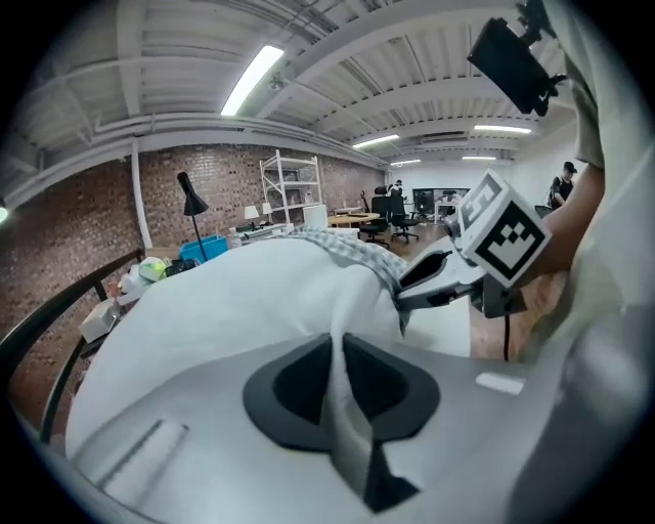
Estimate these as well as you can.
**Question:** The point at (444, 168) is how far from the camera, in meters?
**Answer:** ~4.350m

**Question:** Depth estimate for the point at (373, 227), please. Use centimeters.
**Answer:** ~298.9cm

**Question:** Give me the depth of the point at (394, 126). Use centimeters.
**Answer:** ~326.0cm

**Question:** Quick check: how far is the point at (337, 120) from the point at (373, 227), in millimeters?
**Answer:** ~2483mm

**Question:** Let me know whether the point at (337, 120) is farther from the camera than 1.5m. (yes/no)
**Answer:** yes

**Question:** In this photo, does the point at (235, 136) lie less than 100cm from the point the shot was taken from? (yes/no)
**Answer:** no

